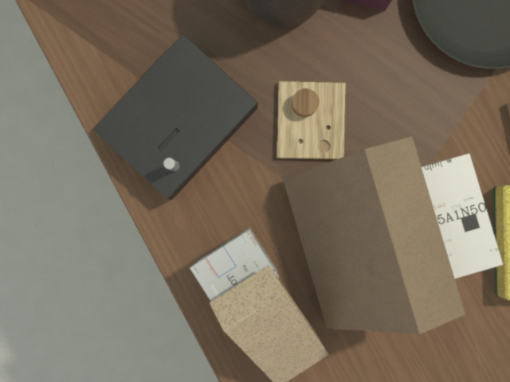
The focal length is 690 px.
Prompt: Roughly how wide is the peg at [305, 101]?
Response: 2.5 cm.

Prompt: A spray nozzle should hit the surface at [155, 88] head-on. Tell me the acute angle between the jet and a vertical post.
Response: 0 degrees.

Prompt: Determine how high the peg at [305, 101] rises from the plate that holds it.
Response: 1.7 cm.

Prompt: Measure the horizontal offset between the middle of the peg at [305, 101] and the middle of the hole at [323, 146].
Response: 4.5 cm.

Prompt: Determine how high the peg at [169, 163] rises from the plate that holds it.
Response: 3.8 cm.

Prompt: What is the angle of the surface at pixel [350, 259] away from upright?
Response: 26 degrees.

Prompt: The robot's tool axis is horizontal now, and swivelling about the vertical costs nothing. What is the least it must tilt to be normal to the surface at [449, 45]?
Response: 59 degrees.

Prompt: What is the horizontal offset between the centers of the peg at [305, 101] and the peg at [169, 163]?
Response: 13.7 cm.

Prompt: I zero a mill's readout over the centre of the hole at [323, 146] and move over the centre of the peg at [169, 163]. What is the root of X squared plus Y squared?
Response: 14.2 cm.

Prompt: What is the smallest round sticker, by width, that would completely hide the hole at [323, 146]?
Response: 1.2 cm.

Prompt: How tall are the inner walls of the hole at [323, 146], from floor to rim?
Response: 0.3 cm.

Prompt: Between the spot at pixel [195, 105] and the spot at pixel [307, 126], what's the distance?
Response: 11.1 cm.

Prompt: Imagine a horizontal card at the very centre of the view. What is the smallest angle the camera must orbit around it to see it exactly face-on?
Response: 2 degrees.

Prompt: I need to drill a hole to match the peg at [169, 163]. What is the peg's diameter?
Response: 1.0 cm.

